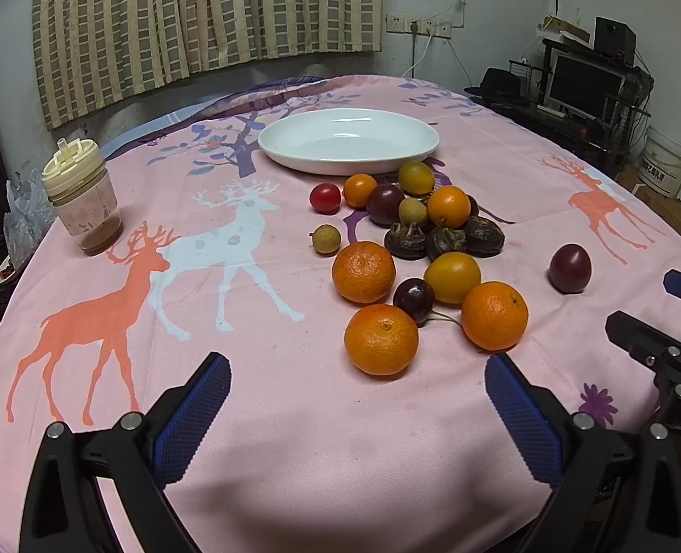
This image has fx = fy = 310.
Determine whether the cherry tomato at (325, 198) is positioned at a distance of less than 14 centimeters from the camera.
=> nope
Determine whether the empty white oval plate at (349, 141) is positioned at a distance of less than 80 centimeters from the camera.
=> yep
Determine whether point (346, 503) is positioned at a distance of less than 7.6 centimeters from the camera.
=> nope
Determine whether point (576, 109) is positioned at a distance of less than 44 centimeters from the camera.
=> nope
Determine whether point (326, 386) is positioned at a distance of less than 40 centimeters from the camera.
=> yep
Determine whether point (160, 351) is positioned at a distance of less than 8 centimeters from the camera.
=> nope
